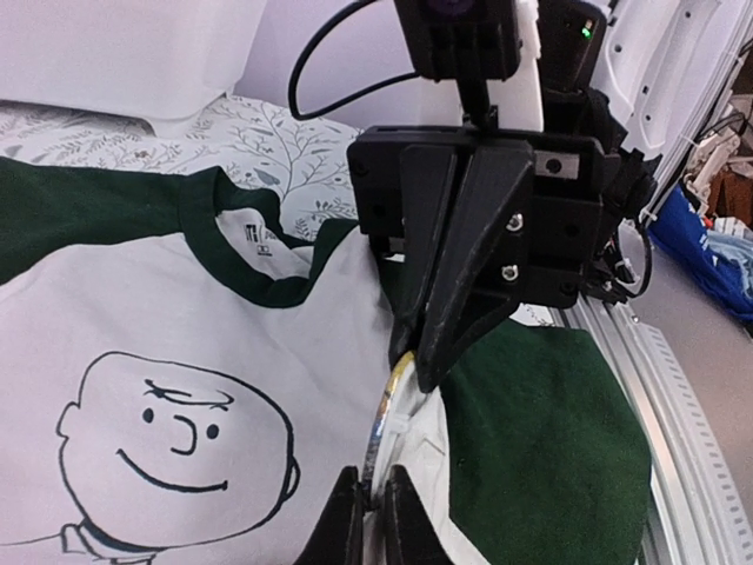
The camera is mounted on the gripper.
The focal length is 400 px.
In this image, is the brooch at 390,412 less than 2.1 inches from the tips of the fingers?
yes
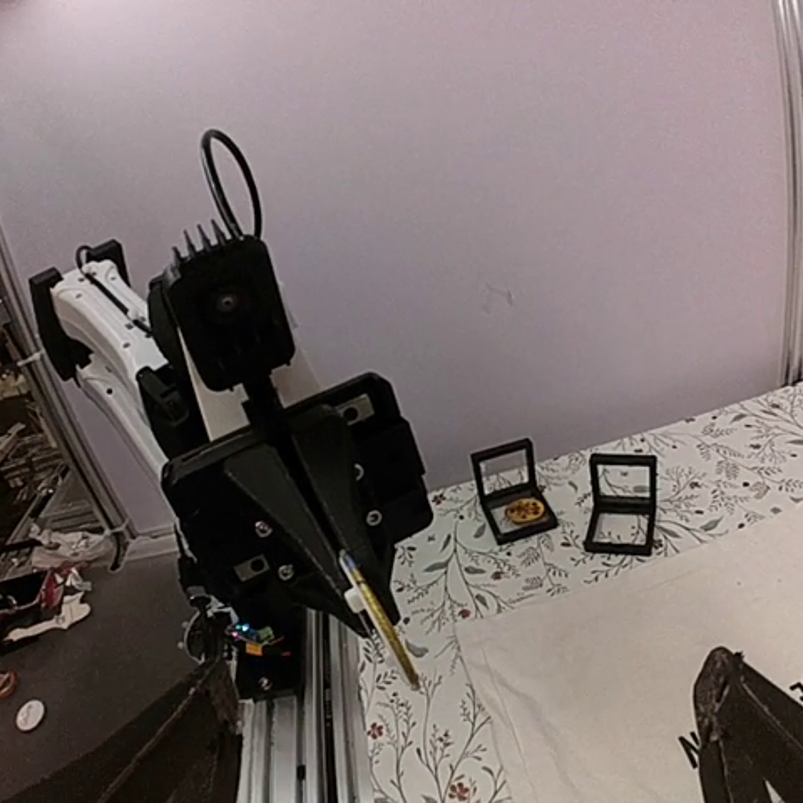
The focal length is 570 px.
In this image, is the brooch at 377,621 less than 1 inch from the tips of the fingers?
no
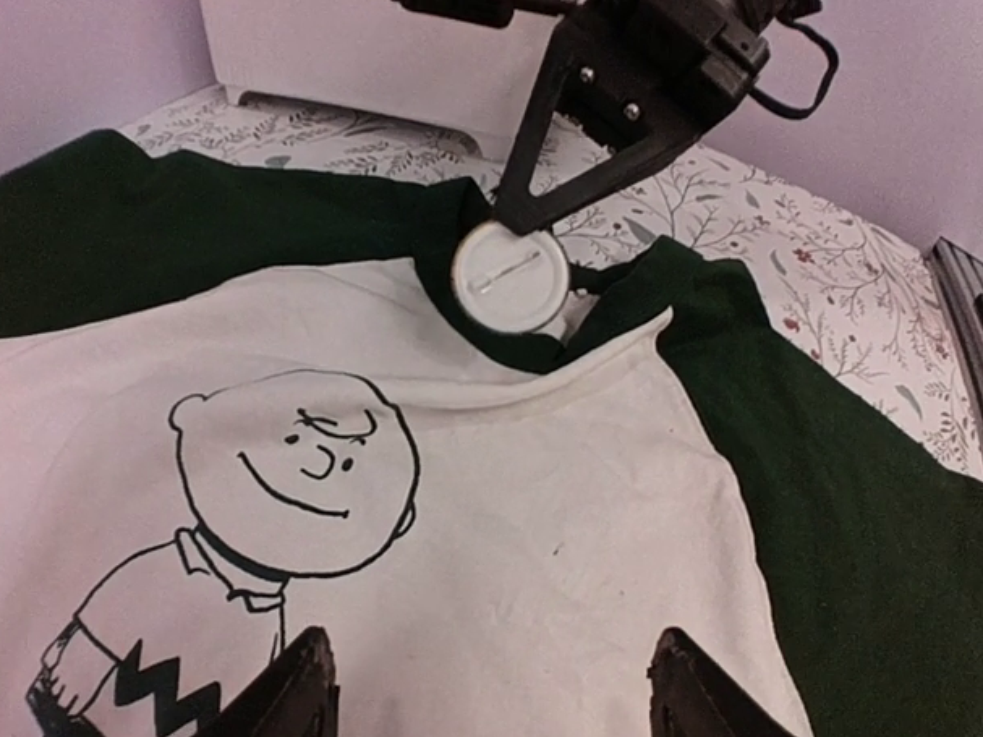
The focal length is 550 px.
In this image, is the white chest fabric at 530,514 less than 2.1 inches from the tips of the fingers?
no
